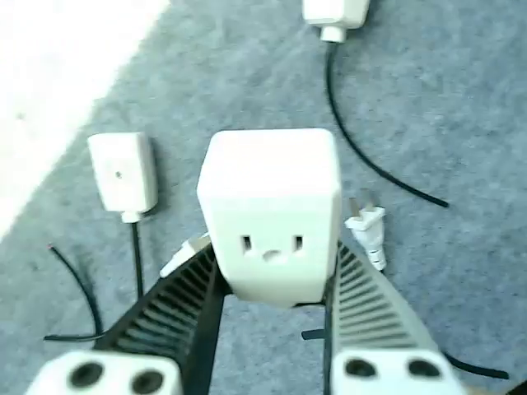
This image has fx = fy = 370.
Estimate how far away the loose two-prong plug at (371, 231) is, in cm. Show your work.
True span: about 2.0 cm
Edge pixels: (352, 232), (384, 231)
Span in pixels = sqrt((384 - 352)^2 + (232 - 231)^2) = 32 px
Distance from the camera = focal length * true span / span in pixels = 370 * 2.0 / 32 = 23.1 cm
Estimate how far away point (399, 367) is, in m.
0.07
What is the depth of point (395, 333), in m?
0.09
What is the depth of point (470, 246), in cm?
23.5
